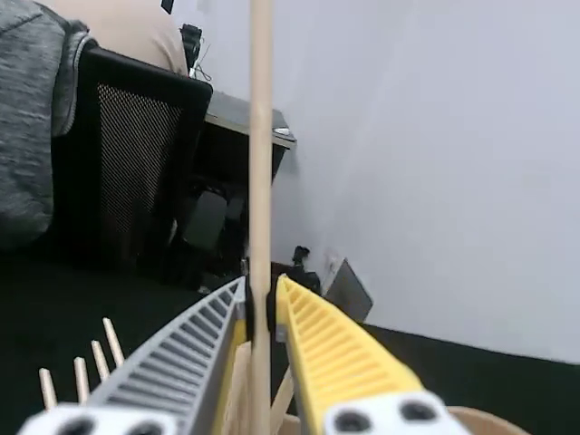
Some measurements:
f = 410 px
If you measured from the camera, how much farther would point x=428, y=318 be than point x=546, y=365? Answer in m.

Roughly 0.369 meters.

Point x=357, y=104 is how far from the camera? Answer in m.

1.424 meters.

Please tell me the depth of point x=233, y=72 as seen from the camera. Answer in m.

That's 1.791 meters.

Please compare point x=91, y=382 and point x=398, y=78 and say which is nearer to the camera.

Point x=91, y=382 is closer to the camera.

